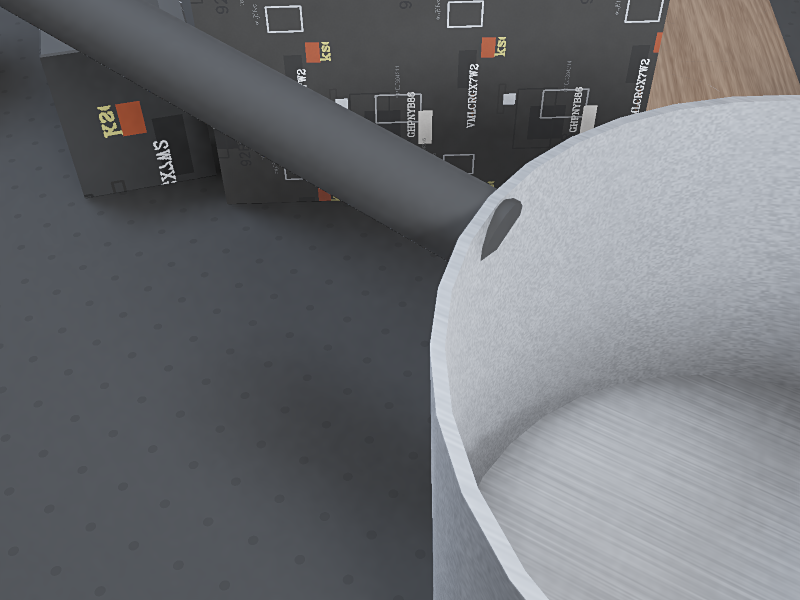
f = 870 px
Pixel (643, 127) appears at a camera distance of 23.6 cm.
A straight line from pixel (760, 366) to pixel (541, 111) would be 13.9 cm long.
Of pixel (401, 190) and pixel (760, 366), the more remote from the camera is pixel (760, 366).
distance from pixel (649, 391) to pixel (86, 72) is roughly 25.8 cm
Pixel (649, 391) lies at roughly 30.9 cm from the camera.
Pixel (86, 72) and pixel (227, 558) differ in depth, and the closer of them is pixel (227, 558).
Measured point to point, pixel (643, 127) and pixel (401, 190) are 7.3 cm apart.
